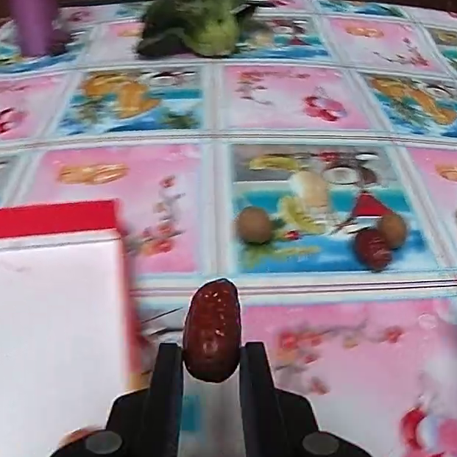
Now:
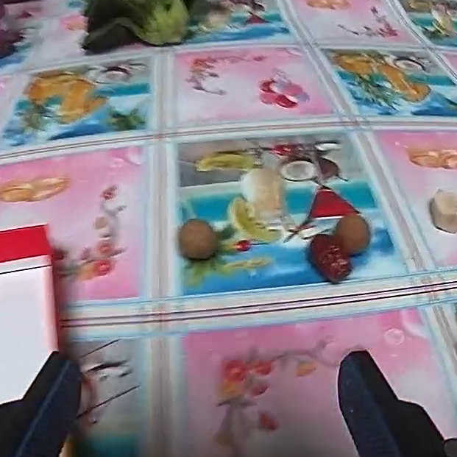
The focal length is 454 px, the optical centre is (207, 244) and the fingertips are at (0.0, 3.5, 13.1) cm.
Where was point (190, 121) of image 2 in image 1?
[241, 125]
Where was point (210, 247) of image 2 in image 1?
[266, 233]
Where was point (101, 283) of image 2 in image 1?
[163, 259]
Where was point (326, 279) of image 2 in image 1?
[368, 267]
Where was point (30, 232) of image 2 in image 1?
[100, 206]
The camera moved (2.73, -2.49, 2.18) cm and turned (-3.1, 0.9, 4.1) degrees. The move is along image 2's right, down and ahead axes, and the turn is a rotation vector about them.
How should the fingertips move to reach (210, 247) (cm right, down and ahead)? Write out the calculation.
Match in image 1: (266, 233)
Lens distortion: small
Without the rotation = (266, 233) rotated by (3.1, -0.9, -4.1) degrees = (257, 204)
Disparity in x = 257 - 210 = 47 px
Pixels from centre = 257 - 207 = 50 px
Depth = (focal length * move right - pixels from centre * move ahead) / disparity = (454 * 2.73 - 50 * 2.18) / 47 = (1239.42 - 109) / 47 = 1130.42 / 47 = 24.1 cm
Right of the camera = (x - centre x) * depth / focal length = (210 - 207) * 24.1 / 454 = 0.2 cm
Down from the camera = (y - centre y) * depth / focal length = (247 - 244) * 24.1 / 454 = 0.2 cm
Offset = (right, down, depth) - fingertips = (0.2, 0.2, 24.1) - (0.0, 3.5, 13.1) = (0.2, -3.3, 11.0) cm
Would closing now pinch that exact spot? no
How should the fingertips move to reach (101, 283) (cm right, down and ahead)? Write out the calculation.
Match in image 1: (163, 259)
Lens distortion: small
Without the rotation = (163, 259) rotated by (3.1, -0.9, -4.1) degrees = (156, 238)
Disparity in x = 156 - 101 = 55 px
Pixels from centre = 156 - 207 = -51 px
Depth = (focal length * move right - pixels from centre * move ahead) / disparity = (454 * 2.73 - (-51) * 2.18) / 55 = (1239.42 - (-111.18)) / 55 = 1350.6 / 55 = 24.6 cm
Right of the camera = (x - centre x) * depth / focal length = (101 - 207) * 24.6 / 454 = -5.7 cm
Down from the camera = (y - centre y) * depth / focal length = (283 - 244) * 24.6 / 454 = 2.1 cm
Offset = (right, down, depth) - fingertips = (-5.7, 2.1, 24.6) - (0.0, 3.5, 13.1) = (-5.7, -1.4, 11.5) cm
Would closing now pinch that exact spot? no
